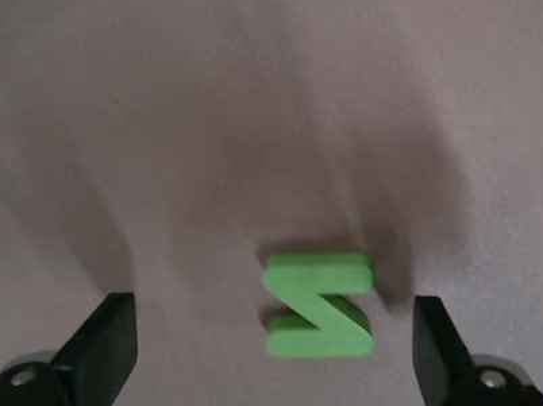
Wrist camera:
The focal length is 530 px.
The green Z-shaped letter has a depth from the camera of 15 centimeters.
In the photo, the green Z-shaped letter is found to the right of the gripper.
